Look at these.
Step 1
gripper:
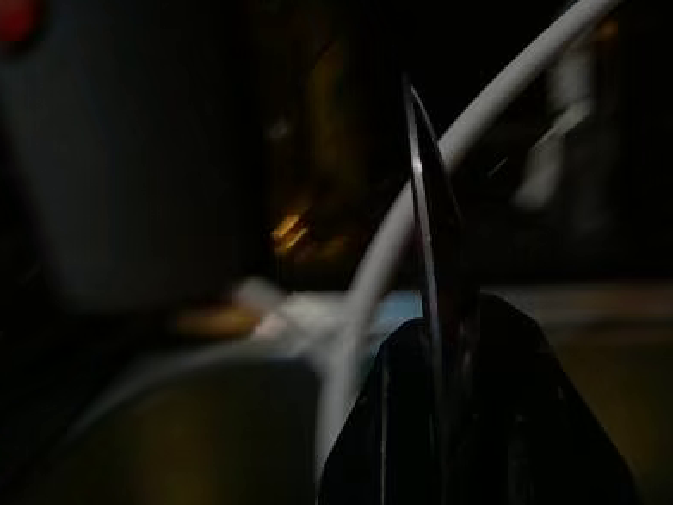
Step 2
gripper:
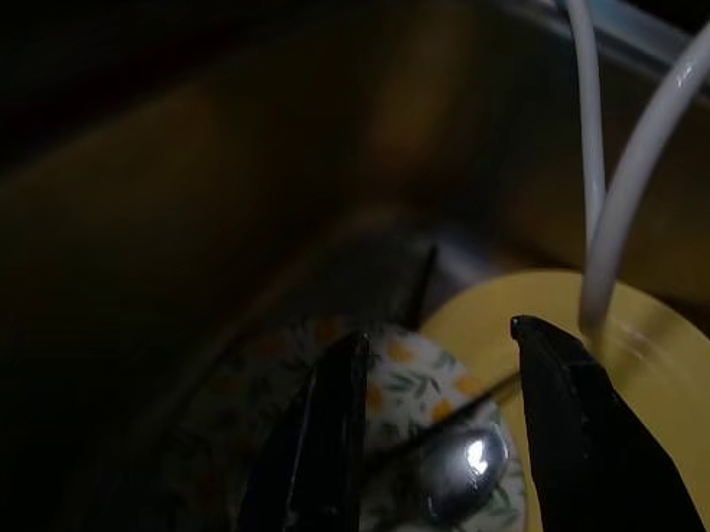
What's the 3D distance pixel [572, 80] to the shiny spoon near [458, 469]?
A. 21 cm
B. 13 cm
A
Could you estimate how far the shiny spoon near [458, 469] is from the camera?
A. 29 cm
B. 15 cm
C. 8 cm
A
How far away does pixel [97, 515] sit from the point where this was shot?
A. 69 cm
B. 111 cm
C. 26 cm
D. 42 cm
C
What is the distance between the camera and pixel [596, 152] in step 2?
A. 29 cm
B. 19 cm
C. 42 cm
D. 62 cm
A
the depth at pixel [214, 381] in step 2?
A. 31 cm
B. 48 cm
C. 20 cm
A
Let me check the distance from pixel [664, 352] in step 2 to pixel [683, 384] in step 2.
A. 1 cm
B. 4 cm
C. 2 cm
C
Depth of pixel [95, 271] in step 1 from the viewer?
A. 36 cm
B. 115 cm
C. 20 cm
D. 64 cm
A
